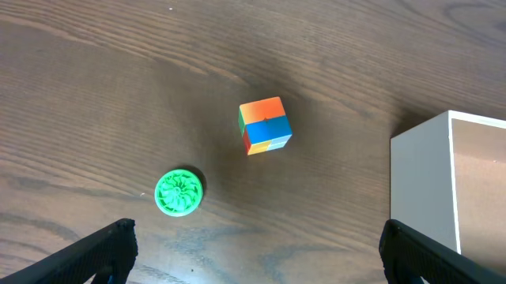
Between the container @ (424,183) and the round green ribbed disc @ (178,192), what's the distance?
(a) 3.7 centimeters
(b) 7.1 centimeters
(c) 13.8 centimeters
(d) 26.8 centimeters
(d) 26.8 centimeters

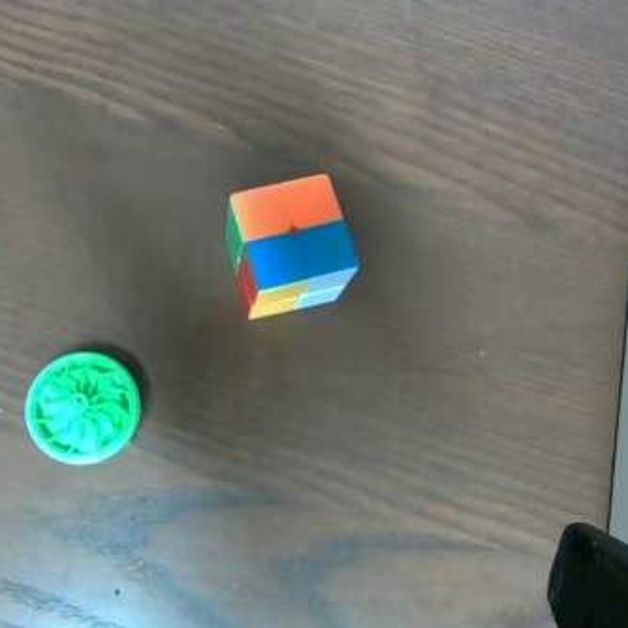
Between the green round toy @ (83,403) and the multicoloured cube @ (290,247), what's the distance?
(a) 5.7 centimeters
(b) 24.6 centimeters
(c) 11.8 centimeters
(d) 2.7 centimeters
(c) 11.8 centimeters

